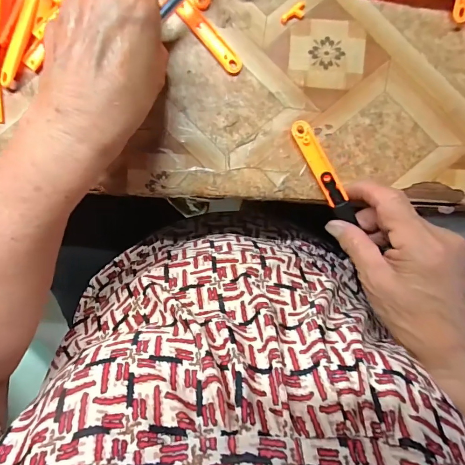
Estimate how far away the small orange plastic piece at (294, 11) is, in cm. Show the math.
Edges: (281, 23), (305, 3)
True size ≈ 2.6 cm
Size in the image = √((305 - 281)² + (23 - 3)²) = 31 px
Focal length ≈ 360 px
Distance = focal length × true size / size in the image = 360 × 2.6 / 31 = 30.2 cm
